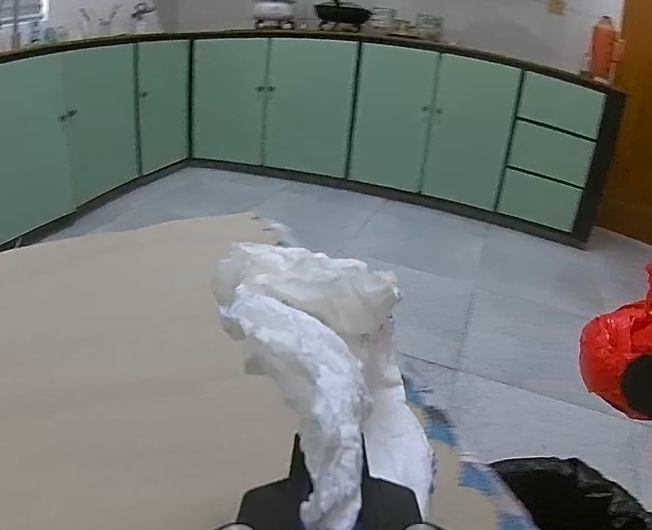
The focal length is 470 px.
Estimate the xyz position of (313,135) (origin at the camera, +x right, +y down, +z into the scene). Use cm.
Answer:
(-6.3, -65.0, 225.8)

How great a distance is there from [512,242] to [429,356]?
3.268 feet

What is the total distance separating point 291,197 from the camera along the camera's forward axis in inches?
84.70

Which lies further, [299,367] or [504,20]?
[504,20]

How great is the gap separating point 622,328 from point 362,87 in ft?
7.02

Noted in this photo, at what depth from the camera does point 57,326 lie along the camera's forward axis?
308 millimetres

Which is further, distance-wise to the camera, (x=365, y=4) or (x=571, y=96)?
(x=365, y=4)

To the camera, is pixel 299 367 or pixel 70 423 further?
pixel 70 423

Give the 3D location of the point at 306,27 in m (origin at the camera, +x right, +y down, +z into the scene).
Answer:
(-0.112, -1.379, 2.429)

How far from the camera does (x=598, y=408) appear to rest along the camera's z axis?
1.00 m

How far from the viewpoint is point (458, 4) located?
2.20 meters

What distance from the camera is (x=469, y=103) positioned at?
1913mm

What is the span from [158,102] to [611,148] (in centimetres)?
216.1

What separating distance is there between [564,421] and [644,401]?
3.391 ft

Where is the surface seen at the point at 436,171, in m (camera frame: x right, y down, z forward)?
(0.511, -0.446, 2.103)

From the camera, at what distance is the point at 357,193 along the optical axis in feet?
7.44

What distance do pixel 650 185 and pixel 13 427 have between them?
291.4 cm

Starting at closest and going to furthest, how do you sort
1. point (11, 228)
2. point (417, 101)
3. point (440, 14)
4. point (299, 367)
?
point (299, 367) → point (11, 228) → point (417, 101) → point (440, 14)

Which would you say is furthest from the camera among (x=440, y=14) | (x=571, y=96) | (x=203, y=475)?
(x=440, y=14)

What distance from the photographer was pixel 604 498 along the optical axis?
42.8cm

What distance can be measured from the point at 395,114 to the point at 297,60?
21.64 inches

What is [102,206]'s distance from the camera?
1993mm

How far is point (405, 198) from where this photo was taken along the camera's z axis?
2218 millimetres
